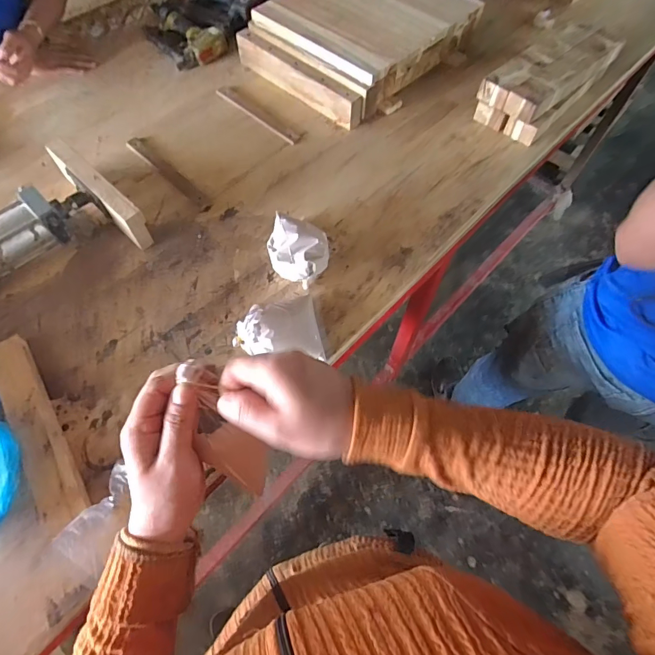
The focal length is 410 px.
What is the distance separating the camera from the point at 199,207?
0.77 meters

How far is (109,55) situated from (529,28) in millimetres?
1037

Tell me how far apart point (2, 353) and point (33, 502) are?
0.748ft

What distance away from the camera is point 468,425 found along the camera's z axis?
0.29 m

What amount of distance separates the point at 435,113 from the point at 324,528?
116.5 cm

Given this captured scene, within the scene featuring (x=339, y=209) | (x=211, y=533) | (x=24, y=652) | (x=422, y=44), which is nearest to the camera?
(x=24, y=652)

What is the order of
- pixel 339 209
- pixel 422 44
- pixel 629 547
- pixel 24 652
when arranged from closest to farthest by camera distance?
pixel 629 547
pixel 24 652
pixel 339 209
pixel 422 44

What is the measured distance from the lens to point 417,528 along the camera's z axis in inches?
50.69

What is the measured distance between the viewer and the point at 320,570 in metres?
0.36

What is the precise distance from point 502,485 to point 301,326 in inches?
15.42

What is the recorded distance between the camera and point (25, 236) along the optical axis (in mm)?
660

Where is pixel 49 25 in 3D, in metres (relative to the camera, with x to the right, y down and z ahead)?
(-0.651, -0.708, 0.963)

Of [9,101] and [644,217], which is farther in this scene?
[9,101]

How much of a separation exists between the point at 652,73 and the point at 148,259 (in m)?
2.52

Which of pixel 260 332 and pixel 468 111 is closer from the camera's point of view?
pixel 260 332

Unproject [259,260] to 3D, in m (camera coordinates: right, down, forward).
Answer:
(-0.118, -0.116, 0.713)

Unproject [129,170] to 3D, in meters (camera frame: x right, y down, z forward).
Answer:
(-0.389, -0.308, 0.808)

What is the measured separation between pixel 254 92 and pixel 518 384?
912 mm

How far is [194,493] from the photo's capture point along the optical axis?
0.30m

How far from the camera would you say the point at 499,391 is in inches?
40.92

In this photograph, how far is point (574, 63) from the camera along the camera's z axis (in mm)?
836

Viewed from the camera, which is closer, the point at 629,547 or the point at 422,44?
the point at 629,547

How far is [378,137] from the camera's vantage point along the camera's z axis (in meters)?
0.87
